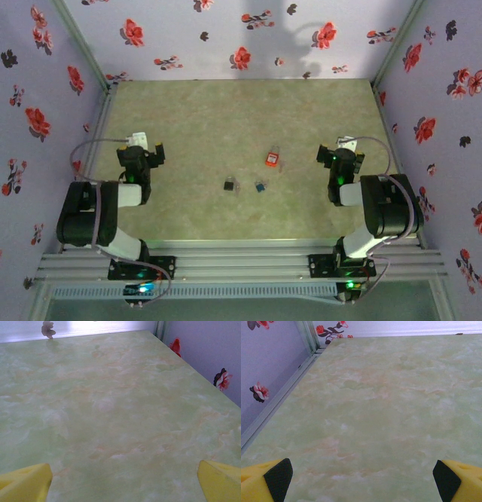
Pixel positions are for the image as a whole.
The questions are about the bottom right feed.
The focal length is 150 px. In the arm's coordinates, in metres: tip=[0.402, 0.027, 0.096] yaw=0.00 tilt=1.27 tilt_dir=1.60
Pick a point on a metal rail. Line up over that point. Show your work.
Metal rail: at (274, 405)
Where the gripper would land: (371, 493)
Gap right in the image: about -0.192 m
Gap up in the image: about 0.167 m
Image right, in the arm's axes = (cos(yaw), sin(yaw)) = (cos(0.00), sin(0.00)) = (1.000, 0.000)
Image up, in the arm's axes = (-sin(yaw), cos(yaw)) = (0.000, 1.000)
Move = gap right * image right + gap up * image up = -0.192 * (1.000, 0.000) + 0.167 * (0.000, 1.000) = (-0.192, 0.167) m
Goal = tip + move = (0.402, 0.027) + (-0.192, 0.167) = (0.210, 0.194) m
Length of the move = sqrt((-0.192)^2 + 0.167^2) = 0.254 m
Lined up to begin with (within 0.02 m)? 0.254 >= 0.02, so no
